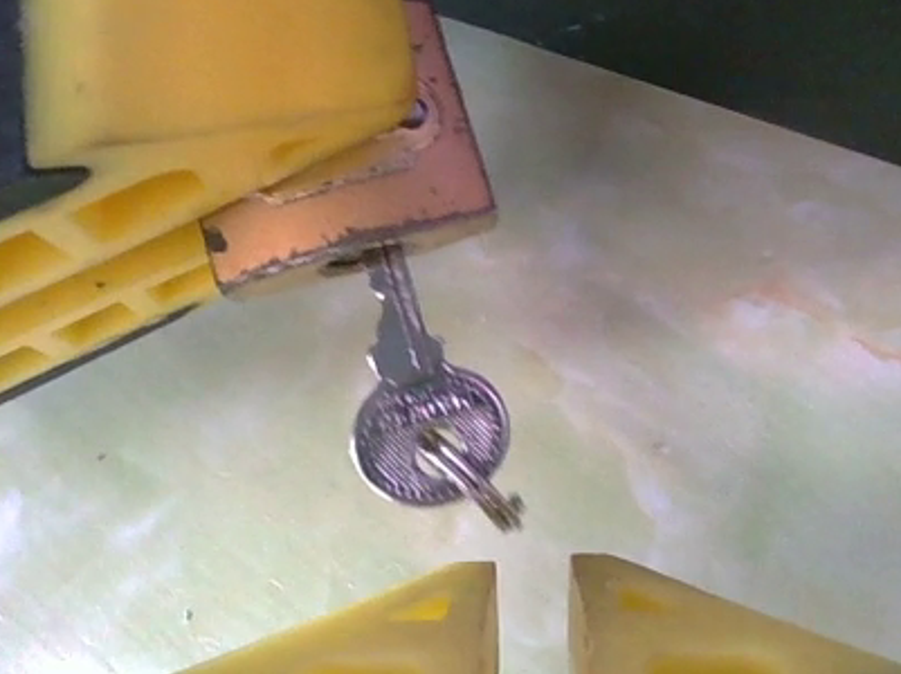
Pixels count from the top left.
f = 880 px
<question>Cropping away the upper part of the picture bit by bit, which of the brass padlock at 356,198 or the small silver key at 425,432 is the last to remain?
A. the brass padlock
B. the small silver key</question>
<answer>B.</answer>
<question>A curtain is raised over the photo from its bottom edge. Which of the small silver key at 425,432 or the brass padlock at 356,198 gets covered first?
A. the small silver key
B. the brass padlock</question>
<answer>A.</answer>
